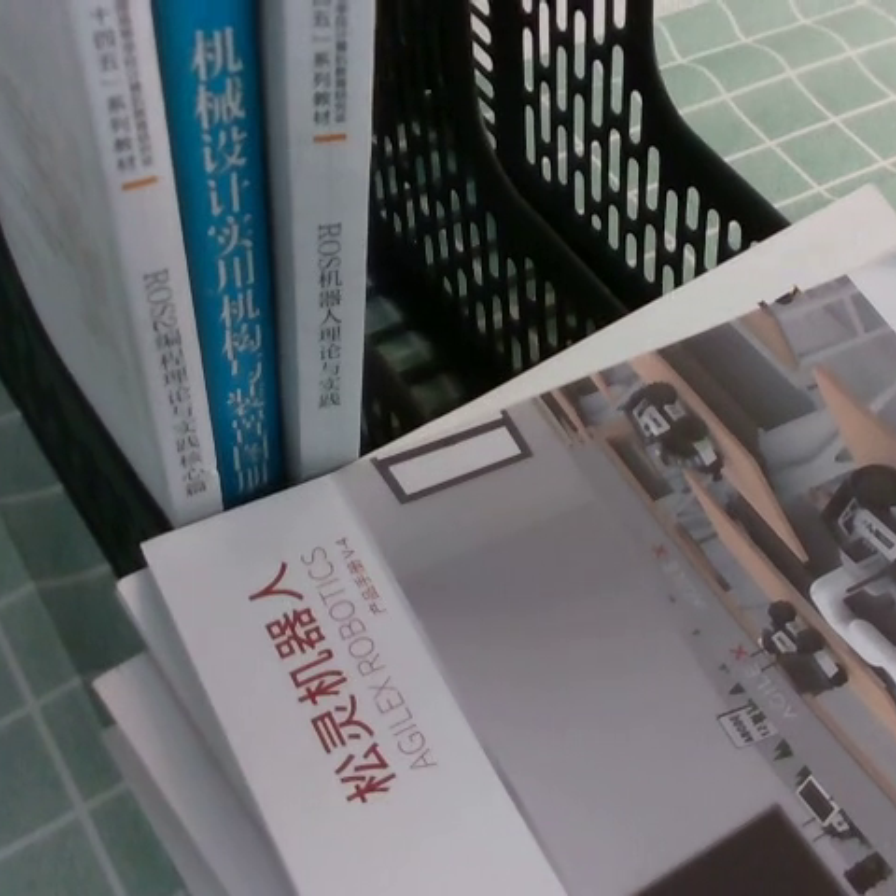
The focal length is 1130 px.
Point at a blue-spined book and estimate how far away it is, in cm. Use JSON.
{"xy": [206, 36], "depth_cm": 20.3}
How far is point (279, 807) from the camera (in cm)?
26.2
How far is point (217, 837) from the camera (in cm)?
26.9
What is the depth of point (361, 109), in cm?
22.2
